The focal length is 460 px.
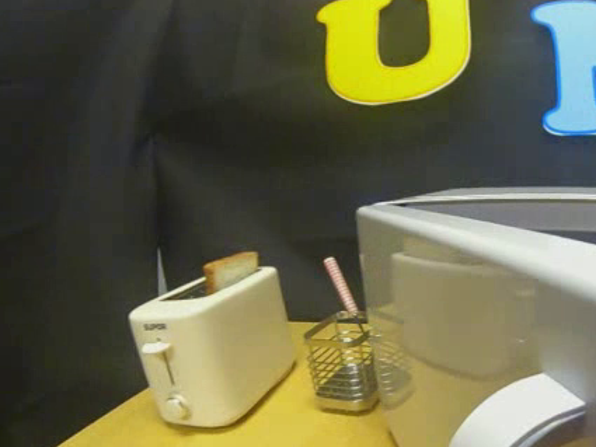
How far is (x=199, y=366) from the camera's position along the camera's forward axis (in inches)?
19.23

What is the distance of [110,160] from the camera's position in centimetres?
98.3

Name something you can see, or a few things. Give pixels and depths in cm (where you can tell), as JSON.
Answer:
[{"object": "white toaster", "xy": [211, 348], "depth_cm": 49.5}, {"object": "small wire basket", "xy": [341, 362]}]

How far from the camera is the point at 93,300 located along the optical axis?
0.919 meters

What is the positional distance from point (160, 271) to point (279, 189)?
40.4 cm

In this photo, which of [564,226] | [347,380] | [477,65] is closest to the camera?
[564,226]

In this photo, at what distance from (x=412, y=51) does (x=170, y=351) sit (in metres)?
0.670

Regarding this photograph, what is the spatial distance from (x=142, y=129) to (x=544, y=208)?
0.968 meters

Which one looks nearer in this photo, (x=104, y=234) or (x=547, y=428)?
(x=547, y=428)

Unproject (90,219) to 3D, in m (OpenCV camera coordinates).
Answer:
(-0.457, -0.046, 0.935)

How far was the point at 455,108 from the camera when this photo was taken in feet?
2.396

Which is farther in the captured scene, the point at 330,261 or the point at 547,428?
the point at 330,261

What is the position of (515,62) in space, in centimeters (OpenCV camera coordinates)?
(31.5, -32.9, 66.5)

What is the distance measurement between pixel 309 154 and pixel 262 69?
26.4cm

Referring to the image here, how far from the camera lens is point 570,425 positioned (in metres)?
0.090

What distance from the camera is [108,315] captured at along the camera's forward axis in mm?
944

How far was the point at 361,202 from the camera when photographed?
836mm

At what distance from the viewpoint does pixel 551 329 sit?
110mm
